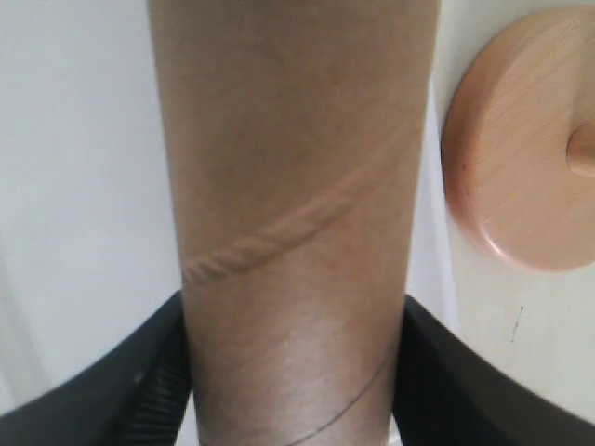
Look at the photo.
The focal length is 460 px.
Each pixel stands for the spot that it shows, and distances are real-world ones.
> Q: distance between the point at (454, 50) and the point at (508, 183)?
2.7 inches
> distance from camera to the point at (219, 296)?
3.4 inches
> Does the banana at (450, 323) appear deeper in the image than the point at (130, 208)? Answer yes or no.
This image doesn't seem to have a banana in it.
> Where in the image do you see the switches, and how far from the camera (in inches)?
I can't see the switches here.
